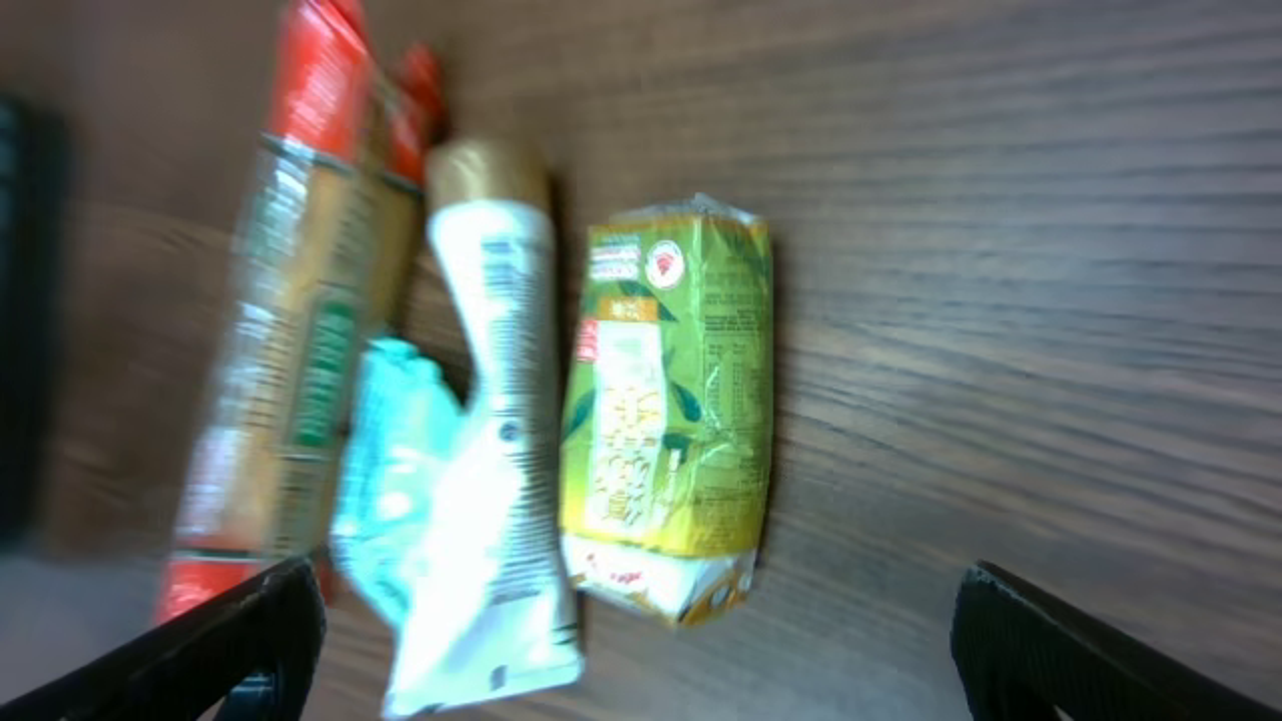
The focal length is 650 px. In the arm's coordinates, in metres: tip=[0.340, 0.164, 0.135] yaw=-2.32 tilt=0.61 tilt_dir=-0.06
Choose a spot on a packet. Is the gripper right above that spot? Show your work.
Packet: at (670, 393)
Going straight down, the gripper lands at: (805, 472)
Offset right in the picture ≈ -0.034 m
Offset up in the picture ≈ 0.028 m
Picture right, in the arm's axes = (cos(yaw), sin(yaw)) = (cos(-2.32), sin(-2.32)) = (-0.681, -0.732)
Picture up, in the arm's axes = (-sin(yaw), cos(yaw)) = (0.732, -0.681)
Move = offset right × picture right + offset up × picture up = -0.034 × (-0.681, -0.732) + 0.028 × (0.732, -0.681) = (0.044, 0.006) m
Goal = tip + move = (0.340, 0.164) + (0.044, 0.006) = (0.384, 0.170) m
Length of the move = √(0.044² + 0.006²) = 0.044 m
Lined up (within 0.02 m)? 0.044 ≥ 0.02, so no
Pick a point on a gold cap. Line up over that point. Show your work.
Gold cap: at (483, 169)
Going straight down, the gripper lands at: (805, 472)
Offset right in the picture ≈ -0.107 m
Offset up in the picture ≈ 0.108 m
Picture right, in the arm's axes = (cos(yaw), sin(yaw)) = (cos(-2.32), sin(-2.32)) = (-0.681, -0.732)
Picture up, in the arm's axes = (-sin(yaw), cos(yaw)) = (0.732, -0.681)
Move = offset right × picture right + offset up × picture up = -0.107 × (-0.681, -0.732) + 0.108 × (0.732, -0.681) = (0.152, 0.005) m
Goal = tip + move = (0.340, 0.164) + (0.152, 0.005) = (0.492, 0.169) m
Length of the move = √(0.152² + 0.005²) = 0.152 m
Lined up already (within 0.02 m)? 0.152 ≥ 0.02, so no
